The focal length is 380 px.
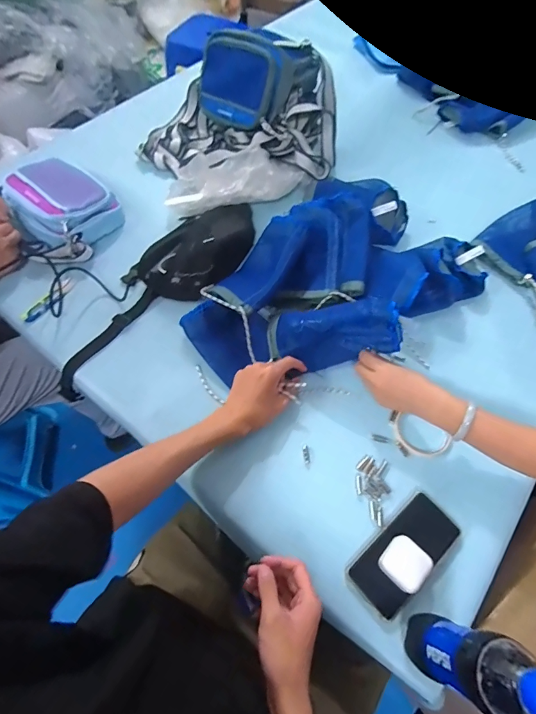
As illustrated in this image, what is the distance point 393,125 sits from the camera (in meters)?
1.003

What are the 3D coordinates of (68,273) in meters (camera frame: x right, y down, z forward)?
(-0.375, -0.157, 0.705)

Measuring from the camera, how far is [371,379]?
56.6cm

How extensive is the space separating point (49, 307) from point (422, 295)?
2.237ft

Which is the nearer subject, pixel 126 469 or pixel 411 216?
pixel 126 469

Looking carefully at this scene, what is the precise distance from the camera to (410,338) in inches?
26.59

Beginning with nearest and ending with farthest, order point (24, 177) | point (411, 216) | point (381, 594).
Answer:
point (381, 594)
point (24, 177)
point (411, 216)

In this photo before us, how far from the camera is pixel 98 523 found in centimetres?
39.7

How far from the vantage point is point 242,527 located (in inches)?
20.91

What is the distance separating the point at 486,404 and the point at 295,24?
1.319m

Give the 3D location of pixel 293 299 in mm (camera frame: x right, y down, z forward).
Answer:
(47, -105, 686)

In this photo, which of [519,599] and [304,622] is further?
[519,599]

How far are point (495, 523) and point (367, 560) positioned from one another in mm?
201

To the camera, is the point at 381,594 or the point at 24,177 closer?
the point at 381,594

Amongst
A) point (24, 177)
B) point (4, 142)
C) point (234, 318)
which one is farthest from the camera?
point (4, 142)

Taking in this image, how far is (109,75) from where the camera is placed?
5.827 feet

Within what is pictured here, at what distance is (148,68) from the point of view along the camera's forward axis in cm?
190.9

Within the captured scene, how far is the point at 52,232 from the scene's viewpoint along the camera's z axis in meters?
0.726

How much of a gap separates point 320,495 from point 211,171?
65.2 cm

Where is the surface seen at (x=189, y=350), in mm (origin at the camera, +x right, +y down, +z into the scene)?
(-136, -11, 649)

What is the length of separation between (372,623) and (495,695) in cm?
20.2

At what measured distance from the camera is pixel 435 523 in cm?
53.2

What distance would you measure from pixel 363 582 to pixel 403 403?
0.249 meters
